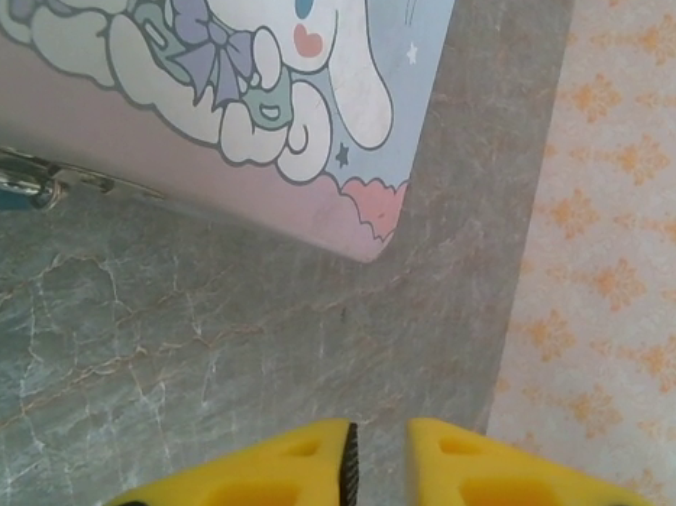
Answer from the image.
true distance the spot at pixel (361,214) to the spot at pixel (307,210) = 2.4 centimeters
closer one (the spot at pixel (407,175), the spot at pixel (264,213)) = the spot at pixel (264,213)
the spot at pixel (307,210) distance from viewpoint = 12.8 centimeters
